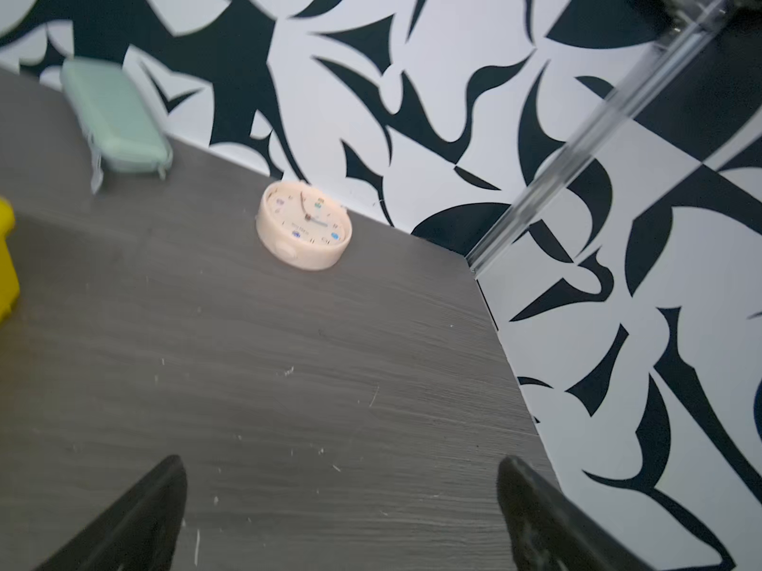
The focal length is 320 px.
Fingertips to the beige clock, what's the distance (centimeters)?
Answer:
33.3 cm
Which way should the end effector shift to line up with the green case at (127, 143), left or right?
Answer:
Left
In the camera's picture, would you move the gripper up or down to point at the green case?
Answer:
Up
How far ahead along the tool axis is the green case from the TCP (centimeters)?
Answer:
31.0 cm
